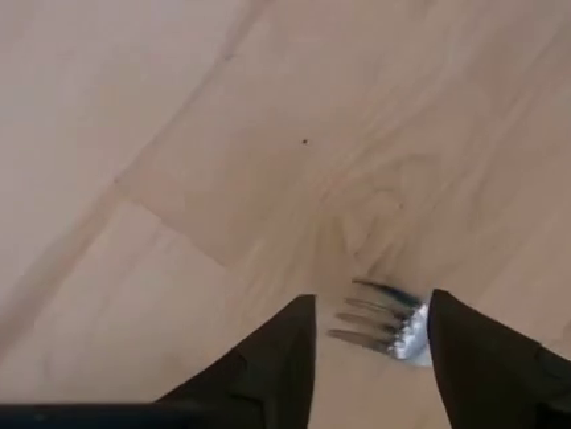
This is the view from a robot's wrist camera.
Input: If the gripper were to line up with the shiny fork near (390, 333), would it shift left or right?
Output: That's right.
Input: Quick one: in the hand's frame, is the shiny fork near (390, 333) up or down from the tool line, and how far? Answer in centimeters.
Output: It's 4.2 cm down.
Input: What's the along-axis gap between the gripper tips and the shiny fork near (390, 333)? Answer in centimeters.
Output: 6.1 cm more.
